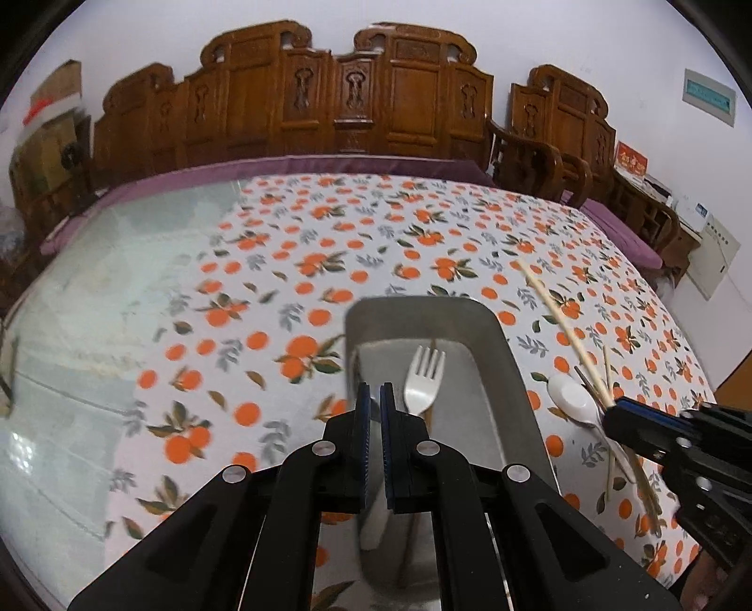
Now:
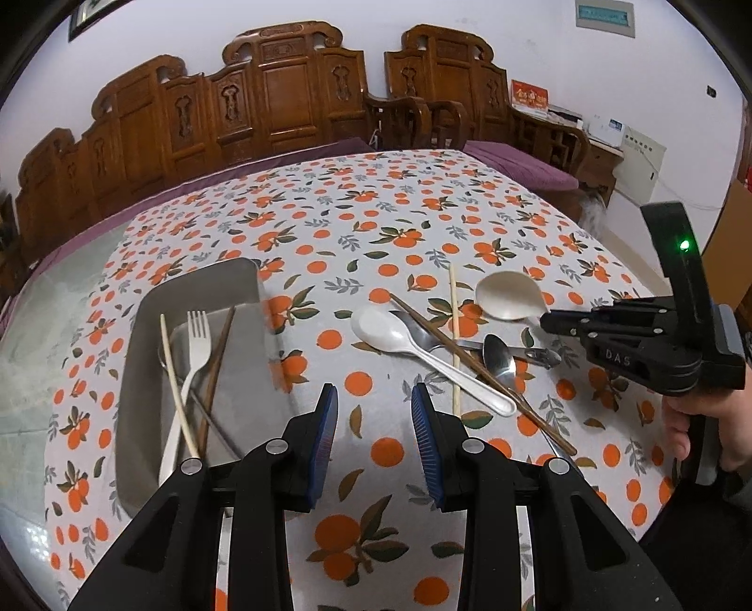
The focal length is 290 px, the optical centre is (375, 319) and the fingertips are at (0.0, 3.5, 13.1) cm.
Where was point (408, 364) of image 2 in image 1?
[585, 433]
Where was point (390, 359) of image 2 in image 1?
[574, 427]
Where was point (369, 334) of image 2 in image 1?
[569, 404]
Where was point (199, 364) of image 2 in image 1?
[420, 405]
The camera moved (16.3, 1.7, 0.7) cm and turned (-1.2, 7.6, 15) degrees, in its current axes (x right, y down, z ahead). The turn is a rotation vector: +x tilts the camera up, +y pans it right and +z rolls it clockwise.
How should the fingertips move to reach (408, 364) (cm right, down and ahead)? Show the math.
Match in image 1: (585, 433)
Lens distortion: too large to triangulate
Depth by eye ≈ 22.5 cm
Right of the camera = (x − centre x) × depth / focal length = (408 − 375) × 22.5 / 290 = 2.6 cm
Down from the camera = (y − centre y) × depth / focal length = (364 − 319) × 22.5 / 290 = 3.5 cm
Offset = (right, down, depth) − fingertips = (2.6, 3.5, 22.5) − (0.0, 3.5, 13.1) = (2.6, 0.0, 9.4) cm
Would the fingertips close on that exact spot? no
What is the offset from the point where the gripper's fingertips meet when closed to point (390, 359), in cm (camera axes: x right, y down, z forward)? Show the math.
Match in image 1: (574, 427)
Lens distortion: too large to triangulate
Depth by eye ≈ 22.8 cm
Right of the camera = (x − centre x) × depth / focal length = (390 − 375) × 22.8 / 290 = 1.2 cm
Down from the camera = (y − centre y) × depth / focal length = (359 − 319) × 22.8 / 290 = 3.1 cm
Offset = (right, down, depth) − fingertips = (1.2, 3.1, 22.8) − (0.0, 3.5, 13.1) = (1.2, -0.4, 9.7) cm
Would the fingertips close on that exact spot? no
